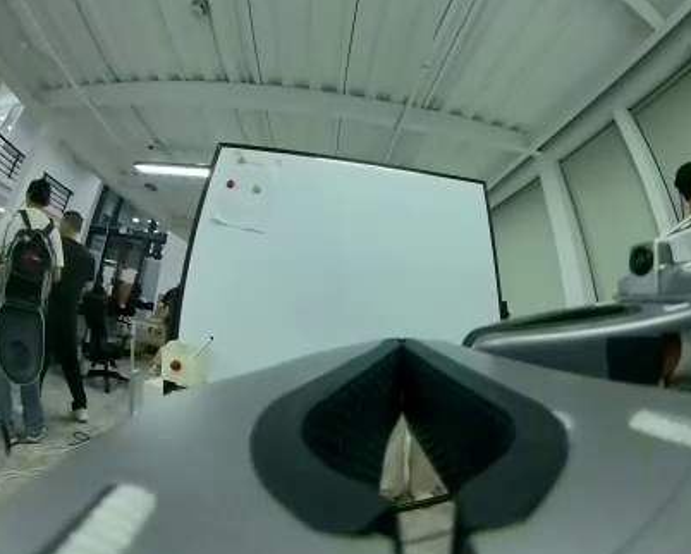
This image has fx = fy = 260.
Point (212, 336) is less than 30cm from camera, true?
No
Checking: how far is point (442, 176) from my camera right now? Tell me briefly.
Looks like 97.0cm.
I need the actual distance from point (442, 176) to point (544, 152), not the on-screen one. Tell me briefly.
Estimated: 189.7cm.
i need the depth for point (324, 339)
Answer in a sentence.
It's roughly 82.4cm from the lens.
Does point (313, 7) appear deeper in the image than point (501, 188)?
No
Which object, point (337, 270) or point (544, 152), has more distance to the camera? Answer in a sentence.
I'd go with point (544, 152).
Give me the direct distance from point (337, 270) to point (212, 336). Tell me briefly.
About 44.2cm, straight-line.
